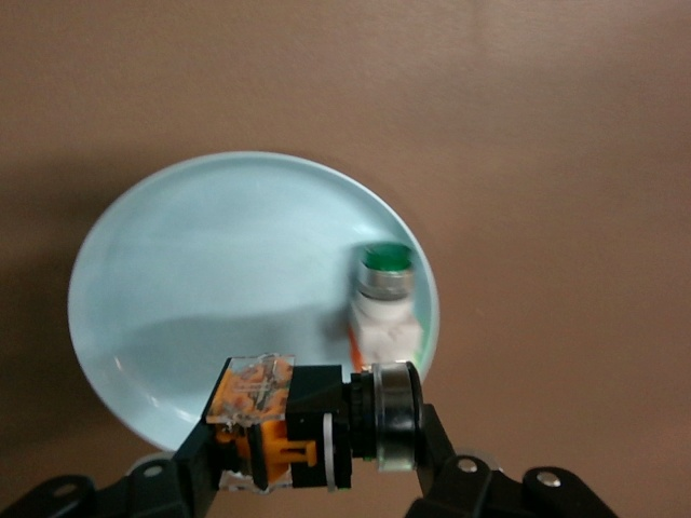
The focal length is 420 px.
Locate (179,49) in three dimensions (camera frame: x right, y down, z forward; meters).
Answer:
(-0.073, -0.093, 0.180)

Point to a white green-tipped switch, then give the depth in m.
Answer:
(383, 303), 0.206 m

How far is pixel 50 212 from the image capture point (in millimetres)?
199

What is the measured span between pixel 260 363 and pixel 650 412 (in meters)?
0.298

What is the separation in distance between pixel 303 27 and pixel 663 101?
18.6cm

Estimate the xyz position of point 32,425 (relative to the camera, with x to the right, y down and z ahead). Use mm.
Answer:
(-184, 94, 241)

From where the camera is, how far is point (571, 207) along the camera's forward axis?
0.231m

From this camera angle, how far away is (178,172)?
0.620 feet

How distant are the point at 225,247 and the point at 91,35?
0.349ft

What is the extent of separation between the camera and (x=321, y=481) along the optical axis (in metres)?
0.127

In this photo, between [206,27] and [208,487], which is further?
[206,27]

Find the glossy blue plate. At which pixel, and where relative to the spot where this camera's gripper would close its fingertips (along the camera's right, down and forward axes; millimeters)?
[195, 271], offset (-69, -58, 52)

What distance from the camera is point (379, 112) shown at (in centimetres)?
20.0

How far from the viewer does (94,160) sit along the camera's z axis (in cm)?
19.2

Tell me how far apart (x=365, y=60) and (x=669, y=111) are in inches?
6.40

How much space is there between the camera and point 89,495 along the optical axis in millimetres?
103

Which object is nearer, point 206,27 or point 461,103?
point 206,27

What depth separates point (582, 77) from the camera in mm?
205
